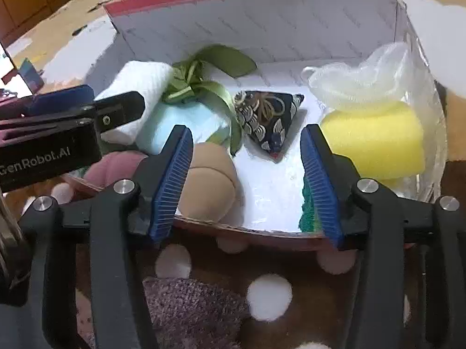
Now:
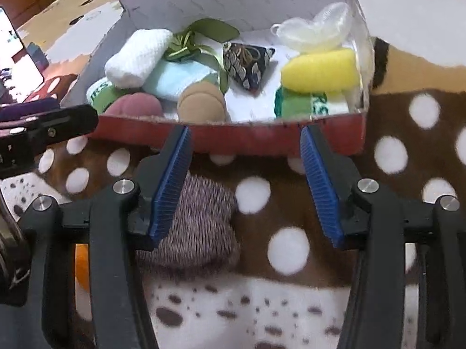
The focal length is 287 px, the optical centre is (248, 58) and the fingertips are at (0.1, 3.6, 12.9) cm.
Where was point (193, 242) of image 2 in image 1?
out of view
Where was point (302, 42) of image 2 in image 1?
[345, 98]
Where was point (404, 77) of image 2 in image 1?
[465, 137]
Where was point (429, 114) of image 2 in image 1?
out of view
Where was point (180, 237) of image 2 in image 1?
out of view
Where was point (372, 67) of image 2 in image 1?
[439, 138]
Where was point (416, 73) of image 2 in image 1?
out of view
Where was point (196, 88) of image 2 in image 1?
[199, 156]
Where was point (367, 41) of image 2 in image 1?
[434, 98]
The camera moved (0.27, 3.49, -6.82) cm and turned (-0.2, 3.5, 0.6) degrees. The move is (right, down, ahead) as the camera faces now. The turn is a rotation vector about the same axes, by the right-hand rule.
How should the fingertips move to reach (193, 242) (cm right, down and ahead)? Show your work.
In image 1: out of view, so can't triangulate
Depth by eye ≈ 13.1 cm
Right of the camera ≈ -3.0 cm
Down from the camera ≈ 10.0 cm
From the fingertips = (right, down, depth) - fingertips = (-3.0, 10.0, 13.1) - (0.1, 3.6, 12.9) = (-3.1, 6.4, 0.2) cm
Between the fingers? no
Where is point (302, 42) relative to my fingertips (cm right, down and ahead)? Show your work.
In image 1: (345, 98)
Lens distortion: small
Corrected for the turn = (345, 98) rotated by (0.2, -3.5, -0.6) degrees = (326, 95)
Shift in y = 95 - 42 = 53 px
Pixels from centre = 95 - 58 = 37 px
Depth = (focal length × move down - pixels from centre × move ahead) / shift = (287 × 3.49 - 37 × (-6.82)) / 53 = (1001.63 - (-252.34)) / 53 = 1253.97 / 53 = 23.7 cm
Right of the camera = (x - centre x) × depth / focal length = (302 - 248) × 23.7 / 287 = 4.5 cm
Down from the camera = (y - centre y) × depth / focal length = (42 - 58) × 23.7 / 287 = -1.3 cm
From the fingertips = (right, down, depth) - fingertips = (4.5, -1.3, 23.7) - (0.1, 3.6, 12.9) = (4.4, -4.9, 10.8) cm
Between the fingers? no
